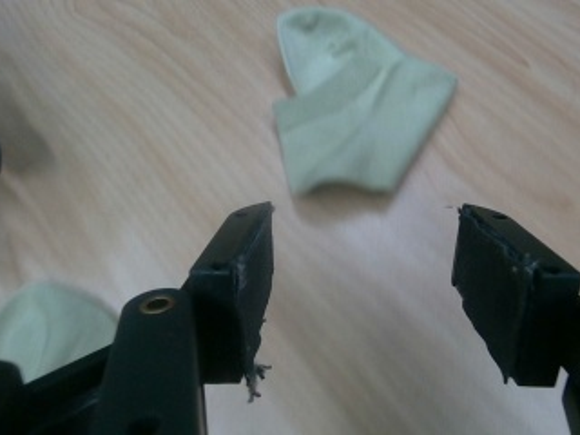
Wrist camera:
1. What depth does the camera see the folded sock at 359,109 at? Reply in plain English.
21.9 centimeters, roughly.
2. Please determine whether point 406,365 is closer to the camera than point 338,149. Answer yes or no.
yes
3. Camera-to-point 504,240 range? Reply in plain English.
Roughly 7.7 centimeters from the viewpoint.
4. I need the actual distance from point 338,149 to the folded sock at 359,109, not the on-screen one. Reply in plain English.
3.0 centimeters or so.
